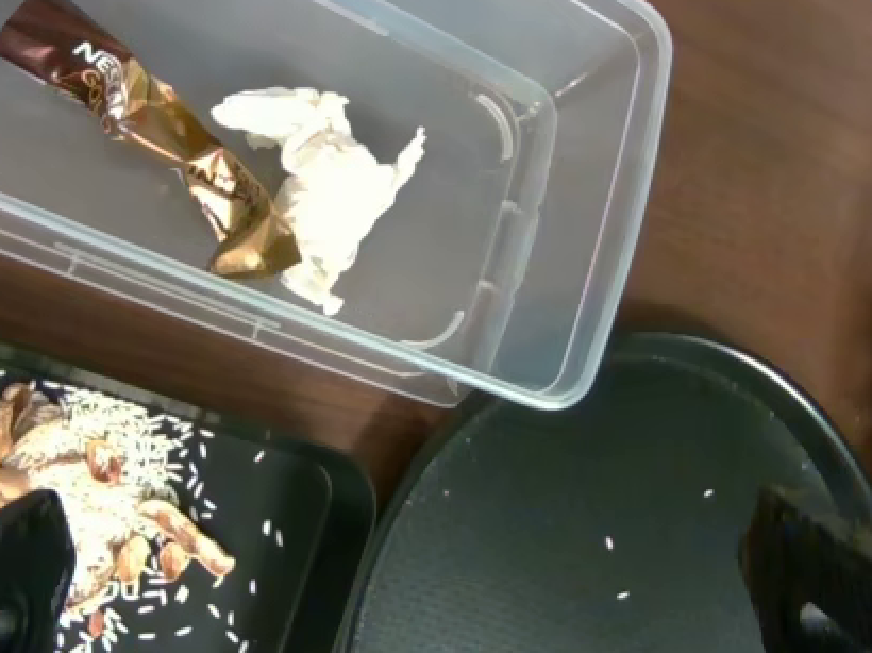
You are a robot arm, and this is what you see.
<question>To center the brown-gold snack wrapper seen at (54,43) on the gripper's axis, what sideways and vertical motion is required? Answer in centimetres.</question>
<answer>left by 14.3 cm / up by 3.6 cm</answer>
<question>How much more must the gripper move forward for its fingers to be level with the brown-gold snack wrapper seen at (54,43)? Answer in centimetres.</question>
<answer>21.8 cm</answer>
